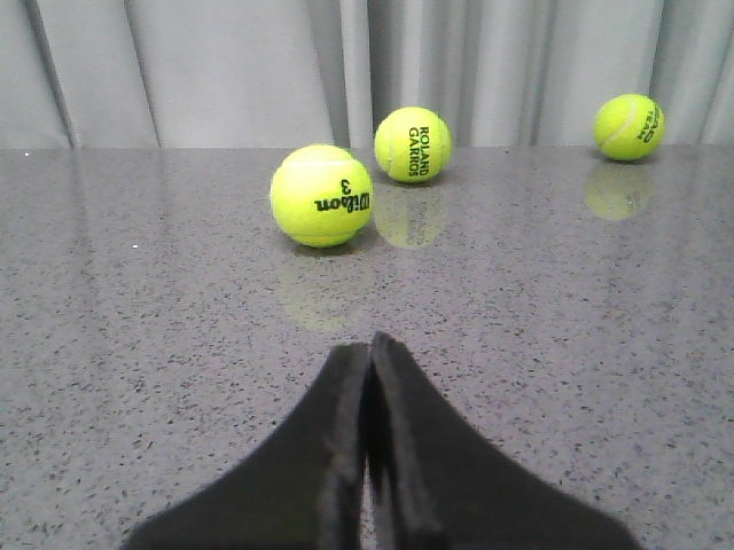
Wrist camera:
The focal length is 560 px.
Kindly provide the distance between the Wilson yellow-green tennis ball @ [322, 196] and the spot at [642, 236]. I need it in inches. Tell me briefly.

Approximately 8.9in.

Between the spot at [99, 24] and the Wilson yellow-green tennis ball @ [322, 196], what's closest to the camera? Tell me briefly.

Going with the Wilson yellow-green tennis ball @ [322, 196].

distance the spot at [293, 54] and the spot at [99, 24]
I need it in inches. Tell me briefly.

7.8in or so.

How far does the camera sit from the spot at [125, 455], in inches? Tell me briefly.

Maybe 8.3in.

